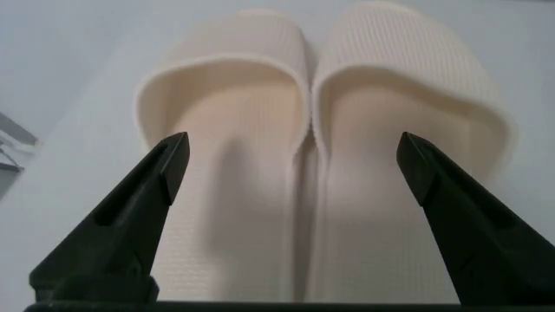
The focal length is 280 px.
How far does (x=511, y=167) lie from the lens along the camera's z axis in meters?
0.189

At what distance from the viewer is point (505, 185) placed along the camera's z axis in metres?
0.182

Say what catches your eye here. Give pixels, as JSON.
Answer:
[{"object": "cream slippers", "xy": [259, 226]}]

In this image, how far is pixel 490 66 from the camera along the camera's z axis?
0.223m

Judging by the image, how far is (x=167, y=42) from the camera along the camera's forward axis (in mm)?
243
